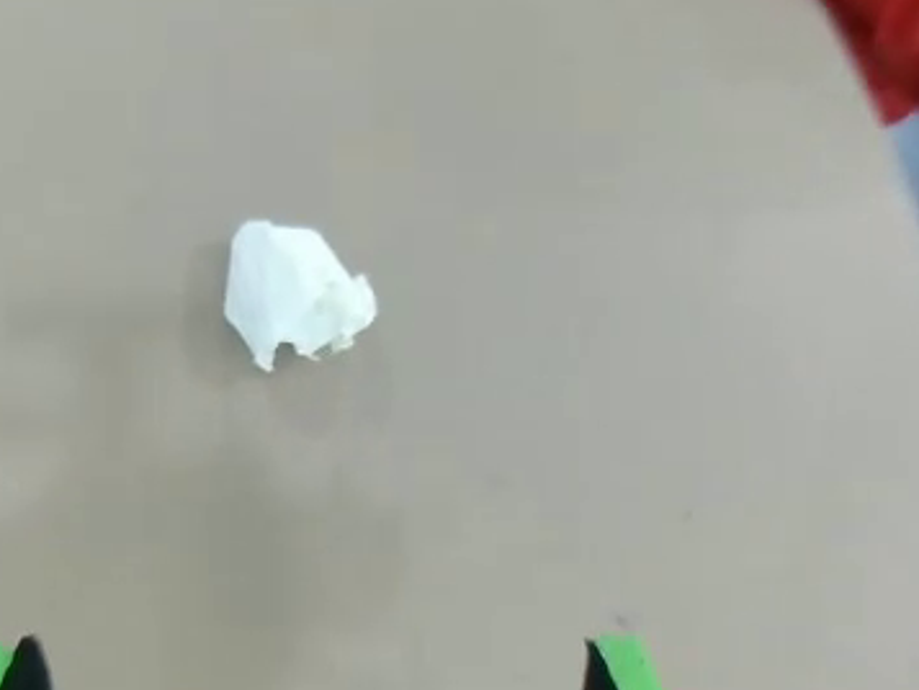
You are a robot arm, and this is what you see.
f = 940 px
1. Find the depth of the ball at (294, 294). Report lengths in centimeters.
About 30.0 cm.
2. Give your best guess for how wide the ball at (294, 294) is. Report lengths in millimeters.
About 55 mm.
